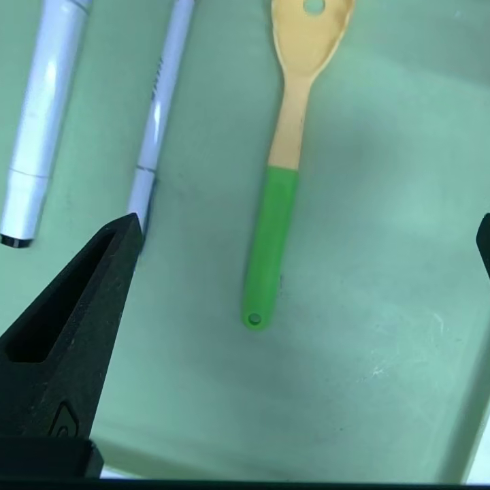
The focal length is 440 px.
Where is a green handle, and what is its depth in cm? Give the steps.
Pixel: (280, 189)
Edges: (253, 329), (282, 168)
Apparent span = sqrt((282 - 253)^2 + (329 - 168)^2) = 164 px
True span: about 7.8 cm
Depth = focal length * true span / apparent span = 440 * 7.8 / 164 = 20.9 cm
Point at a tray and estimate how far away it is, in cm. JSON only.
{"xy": [339, 397], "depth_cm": 21.6}
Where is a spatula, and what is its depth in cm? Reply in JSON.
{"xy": [309, 21], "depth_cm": 20.1}
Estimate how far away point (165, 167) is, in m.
0.215
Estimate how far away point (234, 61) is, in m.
0.208
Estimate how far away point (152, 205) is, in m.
0.216
